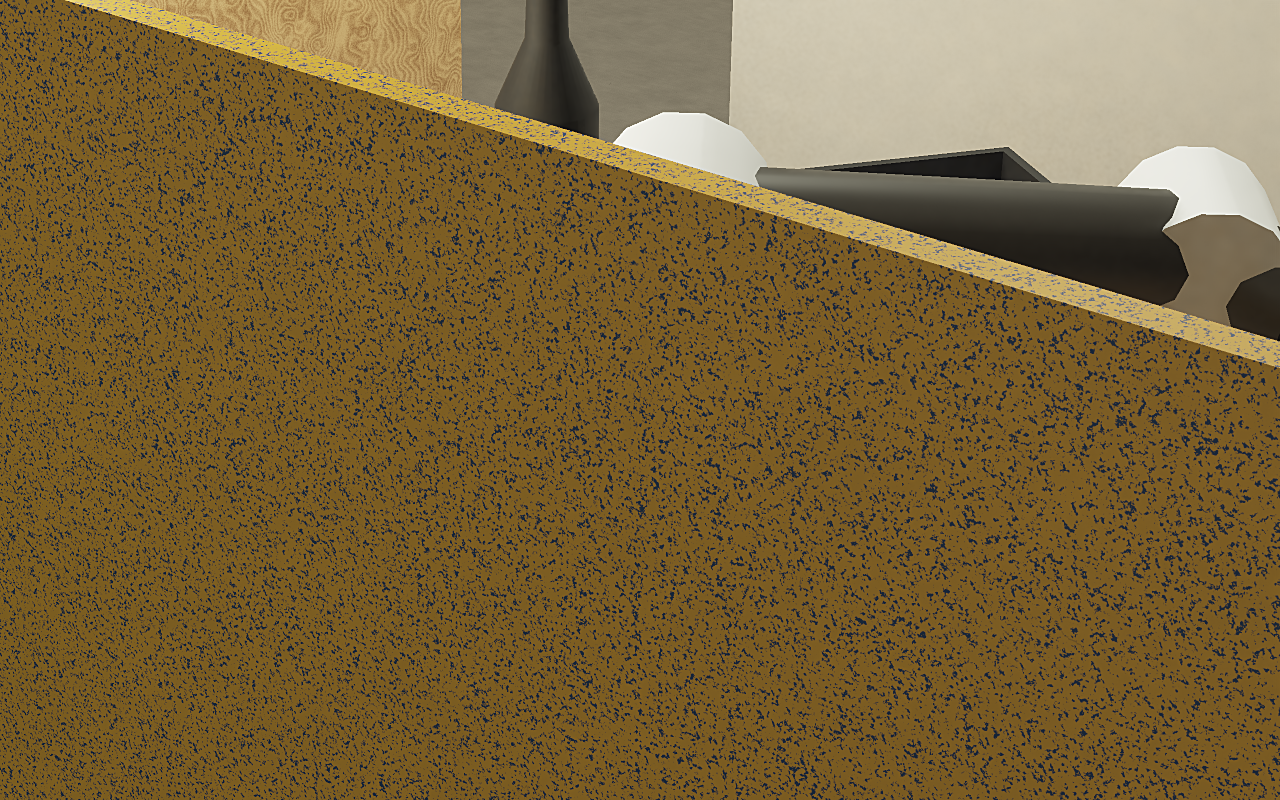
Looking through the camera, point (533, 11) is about 6 ft away.
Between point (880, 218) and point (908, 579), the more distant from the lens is point (880, 218).
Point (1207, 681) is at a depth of 3 ft.
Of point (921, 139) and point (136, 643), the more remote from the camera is point (921, 139).
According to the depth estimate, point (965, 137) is 7 ft from the camera.
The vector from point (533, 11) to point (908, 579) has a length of 3 ft.
